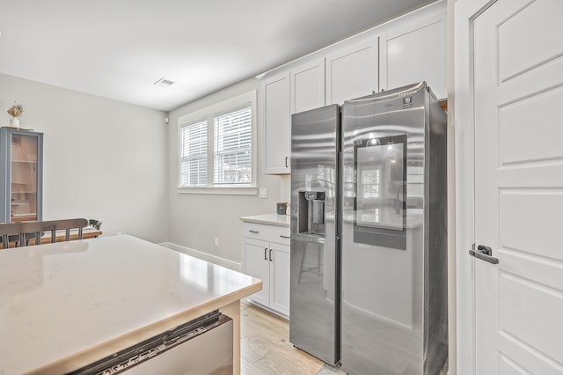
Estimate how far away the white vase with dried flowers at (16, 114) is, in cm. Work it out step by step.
Edge pixels: (16, 103), (11, 127)
Real size ≈ 31.2 cm
Apparent size = √((16 − 11)² + (127 − 103)²) = 25 px
Focal length ≈ 280 px
Distance = focal length × real size / apparent size = 280 × 31.2 / 25 = 349.4 cm
